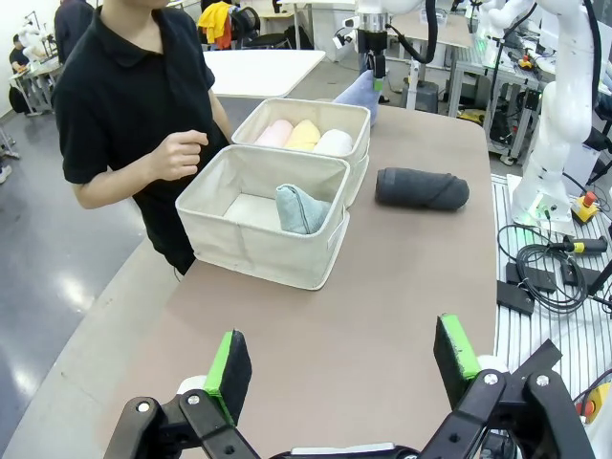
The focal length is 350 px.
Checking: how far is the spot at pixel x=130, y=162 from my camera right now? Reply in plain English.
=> About 23.3 inches from the camera.
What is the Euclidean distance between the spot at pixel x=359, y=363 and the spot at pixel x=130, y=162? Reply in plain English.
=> It's about 21.5 inches.
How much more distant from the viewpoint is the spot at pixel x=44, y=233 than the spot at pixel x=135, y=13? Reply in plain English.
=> It's 54.1 inches farther away.
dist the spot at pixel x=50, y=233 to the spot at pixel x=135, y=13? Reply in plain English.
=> 76.5 inches or so.
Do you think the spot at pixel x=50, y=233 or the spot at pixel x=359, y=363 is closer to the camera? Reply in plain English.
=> It's the spot at pixel x=359, y=363.
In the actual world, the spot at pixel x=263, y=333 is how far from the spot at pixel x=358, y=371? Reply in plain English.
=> 6.7 inches or so.
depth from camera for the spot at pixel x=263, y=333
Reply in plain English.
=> About 22.4 inches.
